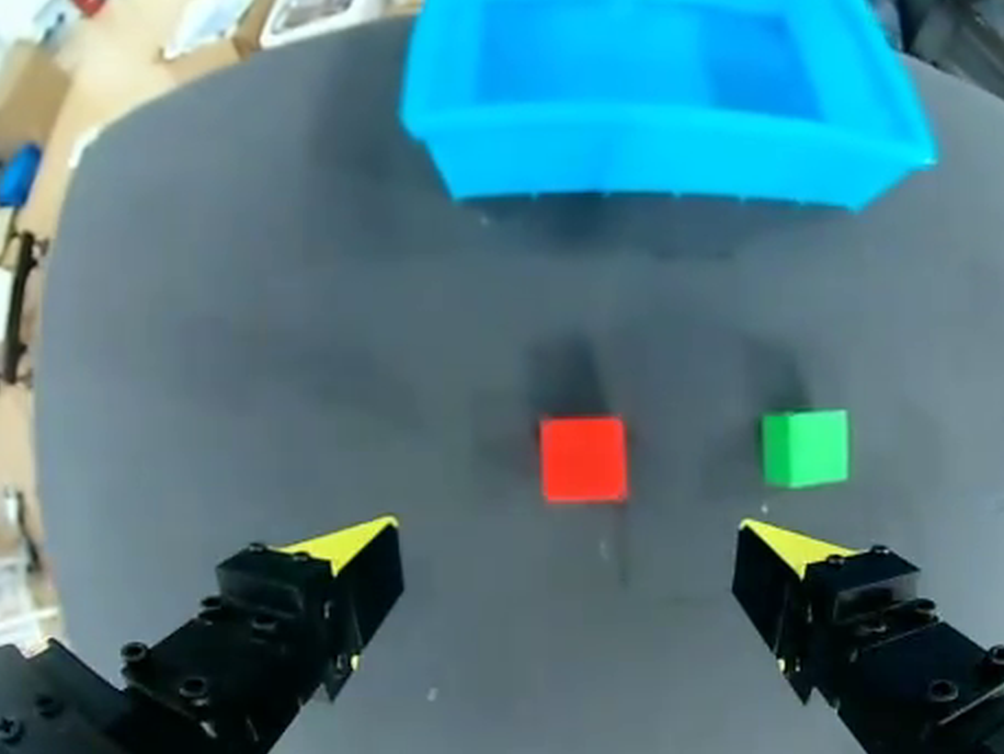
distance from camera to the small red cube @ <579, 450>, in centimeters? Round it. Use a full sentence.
The small red cube @ <579, 450> lies at roughly 17 cm from the camera.

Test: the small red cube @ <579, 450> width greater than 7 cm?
No

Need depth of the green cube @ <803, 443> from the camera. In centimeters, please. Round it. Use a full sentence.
From where the picture was taken, the green cube @ <803, 443> is about 17 cm away.

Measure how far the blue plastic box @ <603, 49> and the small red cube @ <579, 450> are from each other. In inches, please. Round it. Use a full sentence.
As the crow flies, the blue plastic box @ <603, 49> to the small red cube @ <579, 450> is 9 in.

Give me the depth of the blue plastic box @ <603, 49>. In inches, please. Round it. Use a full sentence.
From where the picture was taken, the blue plastic box @ <603, 49> is about 9 in away.

